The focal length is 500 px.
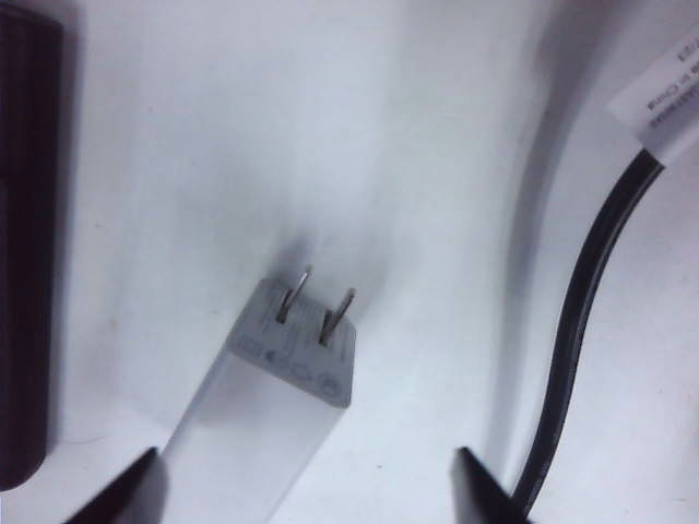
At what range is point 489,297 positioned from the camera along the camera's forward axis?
15.0 centimetres

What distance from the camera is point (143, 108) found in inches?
5.20

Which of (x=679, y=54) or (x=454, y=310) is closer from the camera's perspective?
(x=679, y=54)

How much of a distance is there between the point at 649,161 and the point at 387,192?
2.50 inches

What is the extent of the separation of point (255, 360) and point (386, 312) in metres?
0.055

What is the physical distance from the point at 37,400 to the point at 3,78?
94mm

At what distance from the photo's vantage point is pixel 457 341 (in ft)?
0.508

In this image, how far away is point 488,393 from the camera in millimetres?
161

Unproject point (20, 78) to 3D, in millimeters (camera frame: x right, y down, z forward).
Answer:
(-79, -43, 117)

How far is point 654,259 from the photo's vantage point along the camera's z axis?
14.4cm

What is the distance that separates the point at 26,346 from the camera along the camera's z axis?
0.142 meters

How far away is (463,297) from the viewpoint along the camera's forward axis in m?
0.150

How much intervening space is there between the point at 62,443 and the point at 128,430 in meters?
0.024

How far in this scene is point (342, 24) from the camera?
126 mm

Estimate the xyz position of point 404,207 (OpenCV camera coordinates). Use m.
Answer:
(0.014, -0.015, 0.141)

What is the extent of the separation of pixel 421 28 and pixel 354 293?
74 millimetres

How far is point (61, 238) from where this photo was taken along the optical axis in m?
0.143

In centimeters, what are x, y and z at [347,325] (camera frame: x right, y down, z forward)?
(-0.2, 2.0, 14.9)

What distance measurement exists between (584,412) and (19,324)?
17.3 cm

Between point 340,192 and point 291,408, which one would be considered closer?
point 291,408
